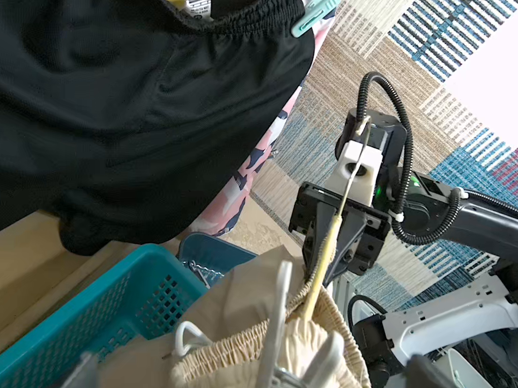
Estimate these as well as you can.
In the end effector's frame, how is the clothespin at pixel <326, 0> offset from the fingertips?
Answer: Right by 7.4 cm / up by 8.0 cm / forward by 30.8 cm
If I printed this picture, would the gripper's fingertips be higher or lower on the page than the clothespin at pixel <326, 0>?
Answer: Lower
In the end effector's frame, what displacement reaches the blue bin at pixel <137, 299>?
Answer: Left by 15.3 cm / down by 24.3 cm / forward by 22.7 cm
